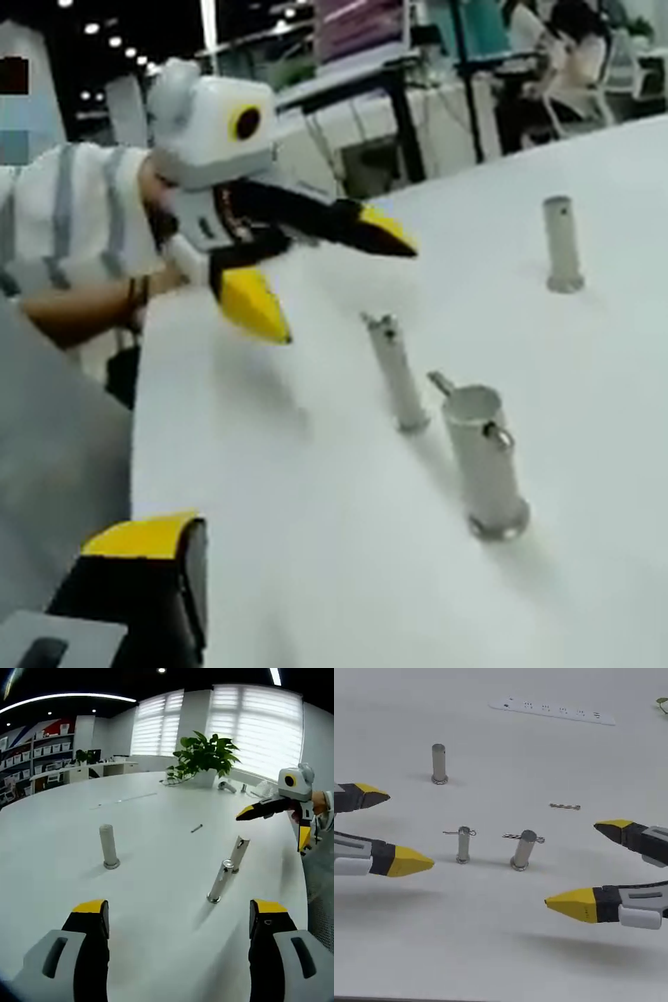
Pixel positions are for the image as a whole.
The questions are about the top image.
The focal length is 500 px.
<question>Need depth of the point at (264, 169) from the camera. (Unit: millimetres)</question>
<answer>Looks like 335 millimetres.</answer>
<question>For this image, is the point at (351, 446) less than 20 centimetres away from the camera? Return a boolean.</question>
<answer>False</answer>
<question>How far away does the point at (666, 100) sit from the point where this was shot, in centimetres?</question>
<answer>271.7 centimetres from the camera.</answer>
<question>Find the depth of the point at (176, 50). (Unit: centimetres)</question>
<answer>Roughly 480.1 centimetres.</answer>
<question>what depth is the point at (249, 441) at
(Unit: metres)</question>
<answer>Around 0.285 metres.</answer>
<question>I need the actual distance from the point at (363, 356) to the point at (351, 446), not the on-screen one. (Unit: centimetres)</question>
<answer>I get 8.4 centimetres.</answer>
